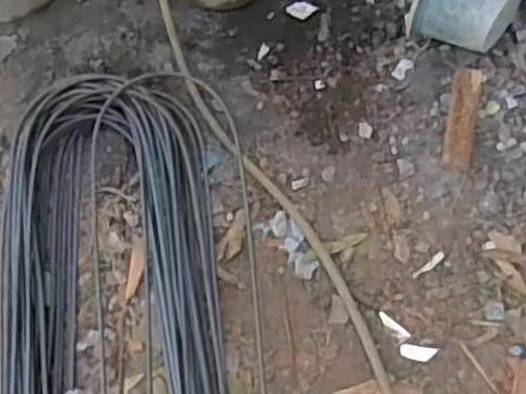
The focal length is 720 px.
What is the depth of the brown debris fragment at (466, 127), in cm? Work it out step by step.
Opposite edges: (471, 68), (454, 171)
Real size ~ 22.4 cm
Size in pixels = sqrt((471 - 454)**2 + (171 - 68)**2) = 104 px
Distance = focal length * real size / size in pixels = 720 * 22.4 / 104 = 155.1 cm
